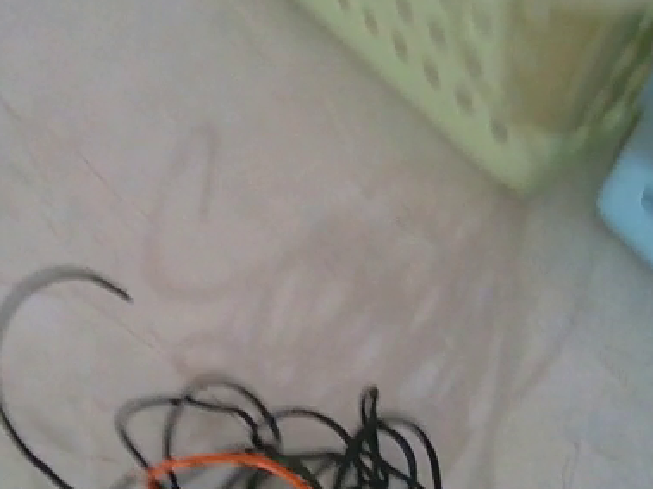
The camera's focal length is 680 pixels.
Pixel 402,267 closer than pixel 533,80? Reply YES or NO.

NO.

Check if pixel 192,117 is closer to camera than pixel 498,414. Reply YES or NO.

NO.

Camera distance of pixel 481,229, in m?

Around 0.217 metres.

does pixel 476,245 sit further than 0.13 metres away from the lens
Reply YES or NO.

YES.

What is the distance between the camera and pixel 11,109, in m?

Around 0.243 metres.

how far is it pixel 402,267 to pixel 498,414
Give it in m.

Around 0.051 metres.

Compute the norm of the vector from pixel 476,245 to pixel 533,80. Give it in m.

Around 0.054 metres.

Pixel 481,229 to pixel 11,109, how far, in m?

Around 0.171 metres.

